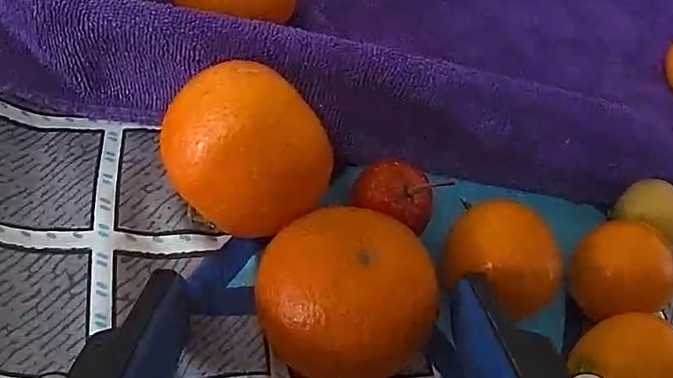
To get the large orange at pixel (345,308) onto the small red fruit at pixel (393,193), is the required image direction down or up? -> Up
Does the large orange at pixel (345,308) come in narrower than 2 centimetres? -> No
